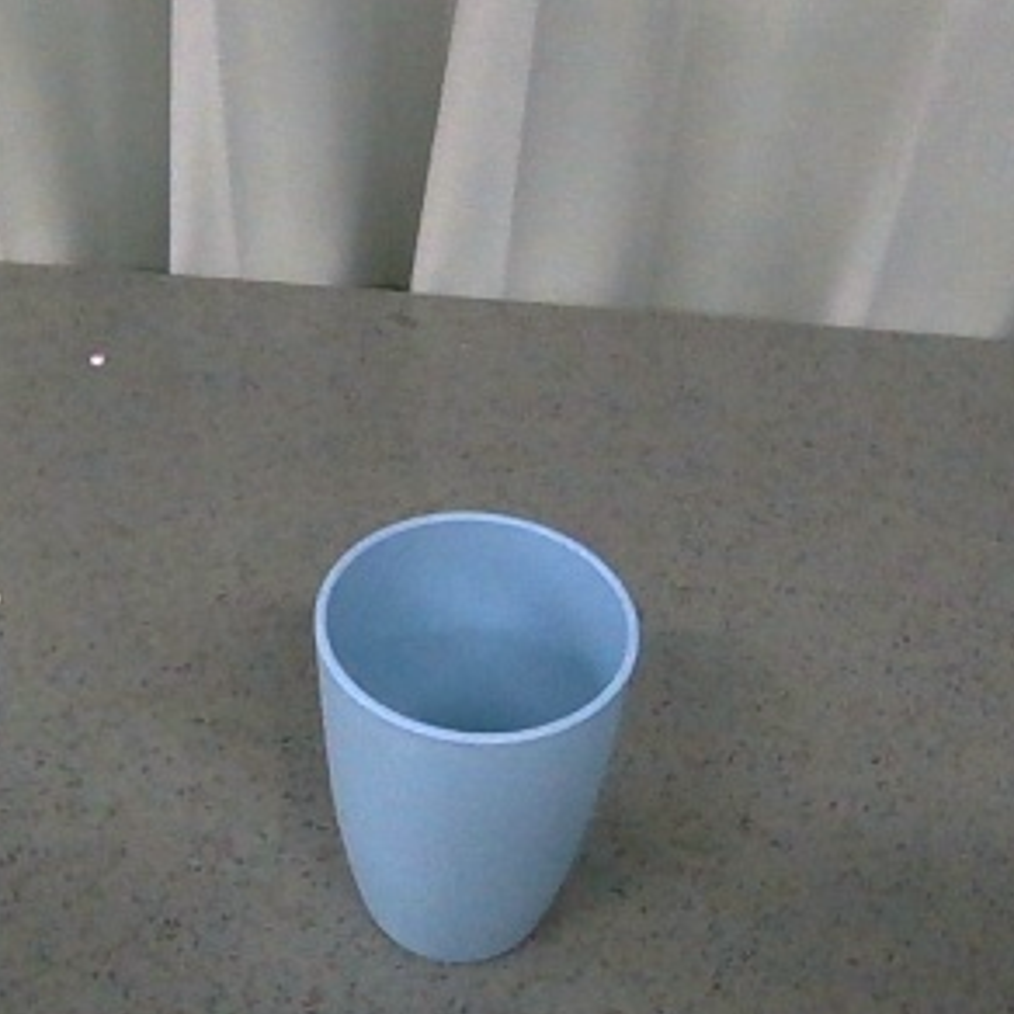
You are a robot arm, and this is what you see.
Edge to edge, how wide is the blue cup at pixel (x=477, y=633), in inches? 2.6 inches
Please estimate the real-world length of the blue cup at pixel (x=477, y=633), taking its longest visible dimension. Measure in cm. 11.7 centimeters
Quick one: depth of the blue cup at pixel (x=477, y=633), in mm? 384 millimeters
